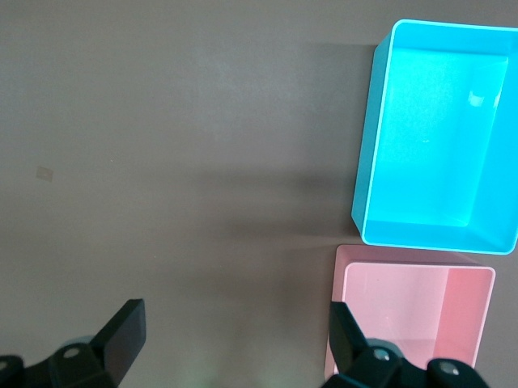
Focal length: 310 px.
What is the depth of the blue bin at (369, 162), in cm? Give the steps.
Actual size: about 32.6 cm
Edge pixels: (432, 249), (450, 23)
Size in pixels = sqrt((450 - 432)^2 + (249 - 23)^2) = 227 px
Distance = focal length * actual size / size in pixels = 310 * 32.6 / 227 = 44.5 cm
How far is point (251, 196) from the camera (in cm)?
57.4
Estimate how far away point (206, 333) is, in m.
0.64
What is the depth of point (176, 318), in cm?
63.7
